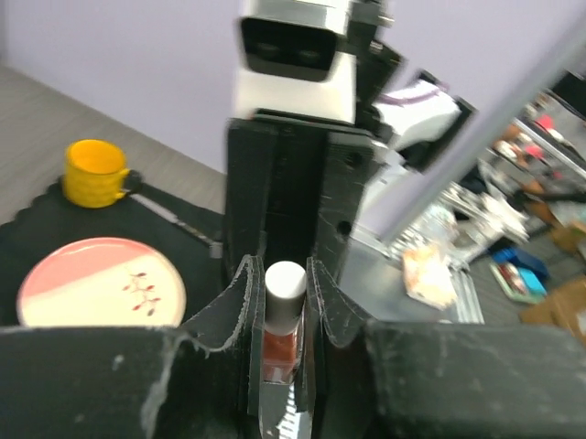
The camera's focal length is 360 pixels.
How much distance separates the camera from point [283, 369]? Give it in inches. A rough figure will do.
6 inches
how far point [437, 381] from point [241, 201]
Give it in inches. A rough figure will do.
6 inches
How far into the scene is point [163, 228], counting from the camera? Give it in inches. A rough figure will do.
26 inches
